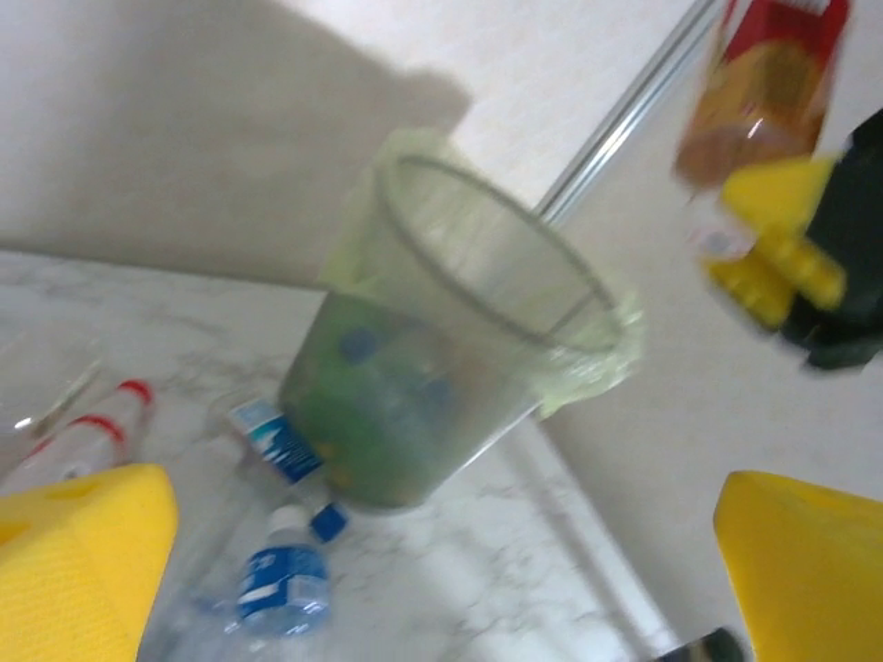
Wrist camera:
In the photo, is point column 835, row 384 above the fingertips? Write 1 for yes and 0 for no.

1.

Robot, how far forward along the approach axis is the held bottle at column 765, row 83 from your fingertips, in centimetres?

18.7cm.

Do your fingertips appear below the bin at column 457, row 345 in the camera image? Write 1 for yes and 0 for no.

1.

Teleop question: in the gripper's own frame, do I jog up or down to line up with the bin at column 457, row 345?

Down.

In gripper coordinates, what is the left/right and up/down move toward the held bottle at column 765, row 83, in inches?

Right 5.3in / up 2.0in.

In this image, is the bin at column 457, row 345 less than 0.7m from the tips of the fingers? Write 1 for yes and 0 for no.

1

